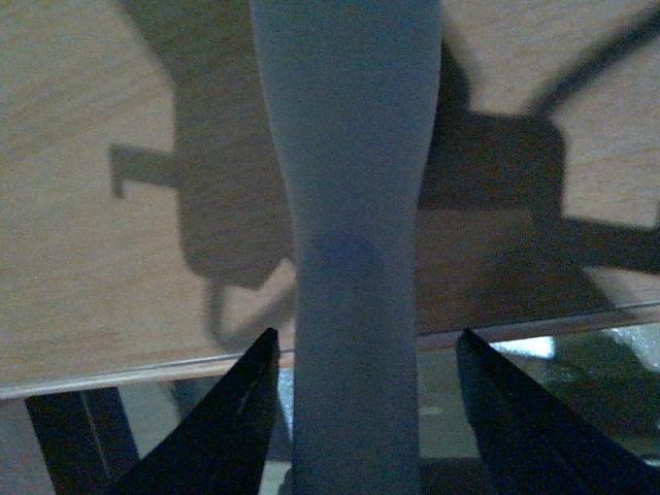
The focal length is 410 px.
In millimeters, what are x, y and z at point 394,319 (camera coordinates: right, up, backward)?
(13, -13, -81)

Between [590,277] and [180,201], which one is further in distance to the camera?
[180,201]

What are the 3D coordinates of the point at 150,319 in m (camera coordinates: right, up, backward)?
(-0.067, -0.025, -0.153)

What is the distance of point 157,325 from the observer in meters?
0.153

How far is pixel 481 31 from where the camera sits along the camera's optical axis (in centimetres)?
10.9

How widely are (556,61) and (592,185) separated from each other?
1.32 inches

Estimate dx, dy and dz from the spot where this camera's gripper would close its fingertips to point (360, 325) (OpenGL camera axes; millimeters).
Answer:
(-2, 8, 21)

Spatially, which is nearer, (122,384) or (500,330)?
(500,330)

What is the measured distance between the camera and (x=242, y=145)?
133mm

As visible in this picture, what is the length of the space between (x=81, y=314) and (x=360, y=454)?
138 mm

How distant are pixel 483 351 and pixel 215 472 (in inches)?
2.33

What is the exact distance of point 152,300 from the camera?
0.152 meters

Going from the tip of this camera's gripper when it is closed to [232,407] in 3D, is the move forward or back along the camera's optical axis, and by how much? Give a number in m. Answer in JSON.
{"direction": "back", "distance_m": 0.028}

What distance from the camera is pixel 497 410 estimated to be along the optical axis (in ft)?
0.264

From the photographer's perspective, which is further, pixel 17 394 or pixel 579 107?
pixel 17 394

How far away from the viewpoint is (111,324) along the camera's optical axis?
0.524 feet

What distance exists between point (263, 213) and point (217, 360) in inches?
2.23

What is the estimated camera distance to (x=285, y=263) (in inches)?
5.29

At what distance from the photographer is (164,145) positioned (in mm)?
141

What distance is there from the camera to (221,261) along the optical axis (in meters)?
0.141

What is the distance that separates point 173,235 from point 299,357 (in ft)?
0.277

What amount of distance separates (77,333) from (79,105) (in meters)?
0.089

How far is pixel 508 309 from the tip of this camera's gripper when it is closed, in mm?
46

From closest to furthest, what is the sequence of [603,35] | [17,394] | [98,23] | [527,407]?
1. [527,407]
2. [603,35]
3. [98,23]
4. [17,394]

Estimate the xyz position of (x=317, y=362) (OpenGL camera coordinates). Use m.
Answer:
(-0.002, -0.021, -0.080)

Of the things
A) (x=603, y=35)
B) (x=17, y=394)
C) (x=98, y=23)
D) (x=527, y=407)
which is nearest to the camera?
(x=527, y=407)

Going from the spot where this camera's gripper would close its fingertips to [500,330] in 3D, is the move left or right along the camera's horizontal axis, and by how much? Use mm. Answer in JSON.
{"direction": "right", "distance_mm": 41}
